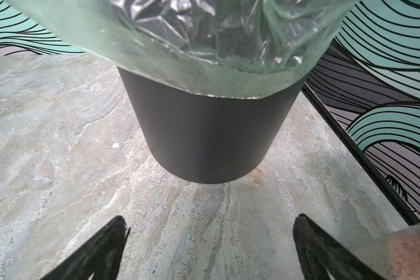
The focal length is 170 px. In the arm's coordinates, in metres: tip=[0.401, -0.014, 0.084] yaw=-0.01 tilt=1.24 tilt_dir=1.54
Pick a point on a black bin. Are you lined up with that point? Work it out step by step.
Black bin: pixel (203, 134)
Where the gripper would land, going straight down: (200, 254)
Offset right in the picture ≈ -0.004 m
Offset up in the picture ≈ 0.061 m
Picture right, in the arm's axes = (cos(yaw), sin(yaw)) = (cos(-0.01), sin(-0.01)) = (1.000, -0.010)
Picture up, in the arm's axes = (-sin(yaw), cos(yaw)) = (0.010, 1.000)
Move = offset right × picture right + offset up × picture up = -0.004 × (1.000, -0.010) + 0.061 × (0.010, 1.000) = (-0.003, 0.061) m
Target = tip + move = (0.401, -0.014) + (-0.003, 0.061) = (0.398, 0.047) m
Distance to move = √((-0.003)² + 0.061²) = 0.061 m
Lined up (within 0.02 m)? 0.061 ≥ 0.02, so no
